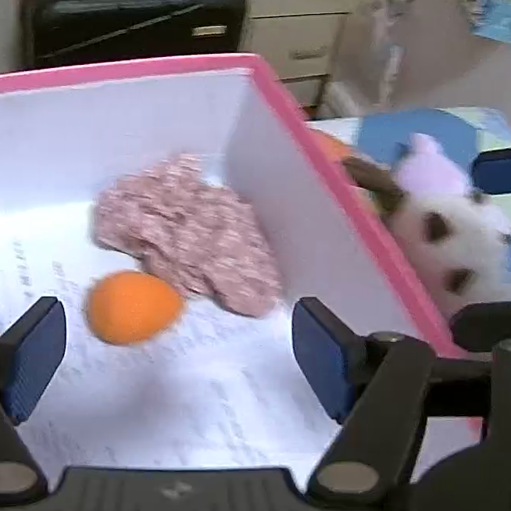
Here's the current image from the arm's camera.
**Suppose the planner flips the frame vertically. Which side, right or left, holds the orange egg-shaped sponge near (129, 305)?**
Left

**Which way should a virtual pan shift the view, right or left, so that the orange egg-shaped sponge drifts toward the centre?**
Left

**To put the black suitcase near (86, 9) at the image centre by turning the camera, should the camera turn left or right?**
Left

